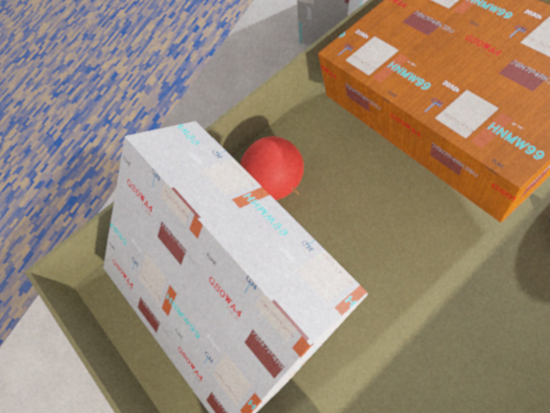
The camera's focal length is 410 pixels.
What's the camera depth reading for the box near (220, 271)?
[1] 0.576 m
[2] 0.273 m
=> 2
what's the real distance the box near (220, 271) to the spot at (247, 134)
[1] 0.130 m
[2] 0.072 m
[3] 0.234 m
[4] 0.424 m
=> 3
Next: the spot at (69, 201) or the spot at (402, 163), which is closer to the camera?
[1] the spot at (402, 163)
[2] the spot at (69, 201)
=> 1
